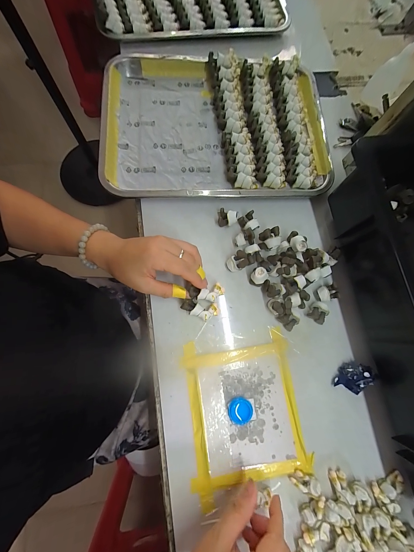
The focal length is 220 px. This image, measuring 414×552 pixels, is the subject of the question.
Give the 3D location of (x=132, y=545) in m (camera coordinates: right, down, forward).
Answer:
(-0.171, 0.617, 0.488)

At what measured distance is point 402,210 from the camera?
29.0 cm

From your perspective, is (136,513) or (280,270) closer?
(280,270)

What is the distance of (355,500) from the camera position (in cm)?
24.2

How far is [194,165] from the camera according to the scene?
341 mm

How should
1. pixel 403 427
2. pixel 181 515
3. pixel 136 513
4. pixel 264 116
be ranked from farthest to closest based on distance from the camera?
pixel 136 513
pixel 264 116
pixel 403 427
pixel 181 515

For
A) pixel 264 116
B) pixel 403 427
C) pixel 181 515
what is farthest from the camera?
pixel 264 116

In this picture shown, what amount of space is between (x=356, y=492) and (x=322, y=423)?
0.233 feet

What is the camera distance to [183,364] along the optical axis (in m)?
0.277

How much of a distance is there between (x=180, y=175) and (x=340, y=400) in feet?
1.282

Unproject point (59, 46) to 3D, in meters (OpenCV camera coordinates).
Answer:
(-0.911, -1.415, 1.356)

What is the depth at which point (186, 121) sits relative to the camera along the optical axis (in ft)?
1.182

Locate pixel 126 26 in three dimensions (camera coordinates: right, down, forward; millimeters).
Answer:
(-145, -448, 395)

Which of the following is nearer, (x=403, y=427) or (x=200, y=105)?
(x=403, y=427)

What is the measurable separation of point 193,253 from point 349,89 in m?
0.452

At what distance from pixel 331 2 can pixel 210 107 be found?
414 mm

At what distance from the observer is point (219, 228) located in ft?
1.062

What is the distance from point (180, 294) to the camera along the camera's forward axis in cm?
25.8

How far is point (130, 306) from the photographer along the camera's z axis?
434 mm

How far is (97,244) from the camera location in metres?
0.266

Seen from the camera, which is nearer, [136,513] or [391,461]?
[391,461]

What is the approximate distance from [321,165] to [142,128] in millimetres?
292

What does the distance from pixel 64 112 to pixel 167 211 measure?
1.075 m
